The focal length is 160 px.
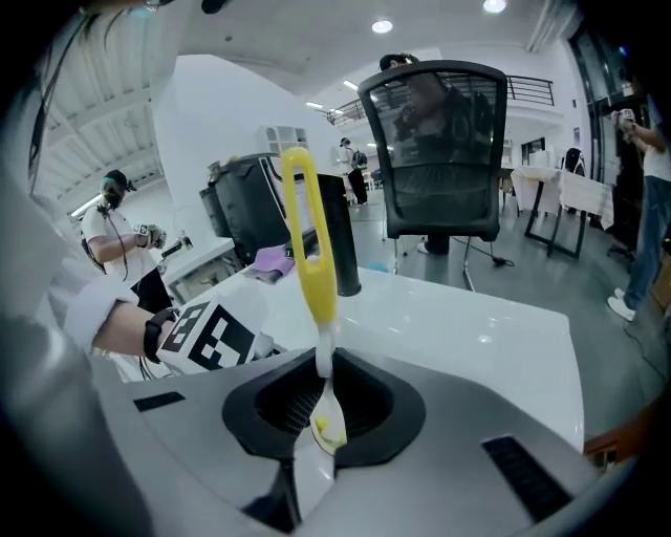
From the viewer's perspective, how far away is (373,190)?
358.9 centimetres

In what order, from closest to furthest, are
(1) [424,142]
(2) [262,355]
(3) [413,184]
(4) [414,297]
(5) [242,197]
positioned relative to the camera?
(2) [262,355] → (4) [414,297] → (1) [424,142] → (3) [413,184] → (5) [242,197]

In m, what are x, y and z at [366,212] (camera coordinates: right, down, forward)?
(0.597, -1.050, 2.787)

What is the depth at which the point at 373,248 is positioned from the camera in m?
1.550

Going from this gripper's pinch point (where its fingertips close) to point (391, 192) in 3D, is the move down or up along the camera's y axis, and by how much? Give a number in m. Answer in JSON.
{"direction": "up", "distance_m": 0.368}

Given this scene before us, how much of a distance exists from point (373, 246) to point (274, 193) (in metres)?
1.060

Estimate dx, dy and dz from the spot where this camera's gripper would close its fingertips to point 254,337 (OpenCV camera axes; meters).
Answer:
(-0.073, 0.015, 0.036)

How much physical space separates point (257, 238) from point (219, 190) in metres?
0.576

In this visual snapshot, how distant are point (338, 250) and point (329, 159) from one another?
145.35 inches

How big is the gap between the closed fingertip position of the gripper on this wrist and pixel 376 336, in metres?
0.110

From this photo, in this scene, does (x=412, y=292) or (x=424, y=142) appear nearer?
(x=412, y=292)

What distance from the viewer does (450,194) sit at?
47.8cm

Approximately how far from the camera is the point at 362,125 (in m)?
3.379

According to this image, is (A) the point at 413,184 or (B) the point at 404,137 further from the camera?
(A) the point at 413,184

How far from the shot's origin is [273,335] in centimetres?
24.0

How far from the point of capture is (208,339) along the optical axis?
99mm

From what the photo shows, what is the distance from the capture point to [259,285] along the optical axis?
1.185 feet

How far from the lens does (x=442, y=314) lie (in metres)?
0.180

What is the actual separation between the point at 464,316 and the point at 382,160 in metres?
0.609

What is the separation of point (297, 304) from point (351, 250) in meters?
0.142

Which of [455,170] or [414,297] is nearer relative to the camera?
[414,297]

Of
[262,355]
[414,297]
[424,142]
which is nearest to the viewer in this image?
[262,355]

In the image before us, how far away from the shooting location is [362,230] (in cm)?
205.3

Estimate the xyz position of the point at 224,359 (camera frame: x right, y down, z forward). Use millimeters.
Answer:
(-90, 74, 105)

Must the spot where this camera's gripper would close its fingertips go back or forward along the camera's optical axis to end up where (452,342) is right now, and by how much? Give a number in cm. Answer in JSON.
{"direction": "forward", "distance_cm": 4.2}

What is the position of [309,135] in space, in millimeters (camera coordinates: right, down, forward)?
(-480, -2654, 2577)

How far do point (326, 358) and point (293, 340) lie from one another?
0.155 m
